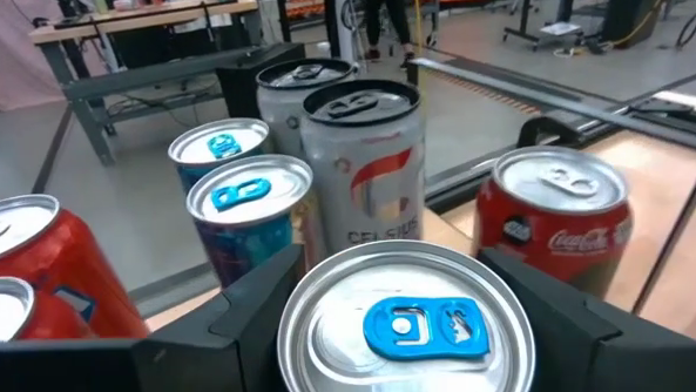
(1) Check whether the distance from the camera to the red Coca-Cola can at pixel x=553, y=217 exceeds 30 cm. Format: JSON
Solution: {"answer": false}
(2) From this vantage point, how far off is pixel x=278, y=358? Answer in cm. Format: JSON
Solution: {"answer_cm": 7.5}
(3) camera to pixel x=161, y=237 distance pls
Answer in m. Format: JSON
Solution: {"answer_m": 1.823}
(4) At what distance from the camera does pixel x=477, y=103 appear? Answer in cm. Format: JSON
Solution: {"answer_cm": 277.6}
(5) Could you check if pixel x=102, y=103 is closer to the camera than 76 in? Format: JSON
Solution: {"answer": false}
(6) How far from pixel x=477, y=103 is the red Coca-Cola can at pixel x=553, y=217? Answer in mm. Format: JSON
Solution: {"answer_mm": 2855}
